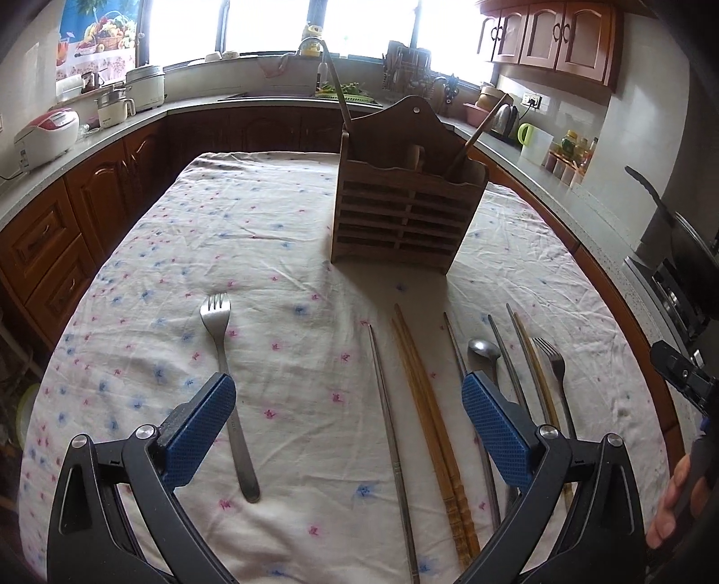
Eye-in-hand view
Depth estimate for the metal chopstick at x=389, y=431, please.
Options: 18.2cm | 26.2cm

18.2cm

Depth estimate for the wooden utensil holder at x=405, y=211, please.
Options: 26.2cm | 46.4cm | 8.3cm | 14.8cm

26.2cm

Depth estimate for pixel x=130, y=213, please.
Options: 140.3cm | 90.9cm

90.9cm

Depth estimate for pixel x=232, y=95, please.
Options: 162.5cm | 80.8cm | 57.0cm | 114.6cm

114.6cm

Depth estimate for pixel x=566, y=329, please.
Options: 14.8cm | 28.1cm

28.1cm

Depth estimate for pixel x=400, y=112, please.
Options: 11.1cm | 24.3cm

24.3cm

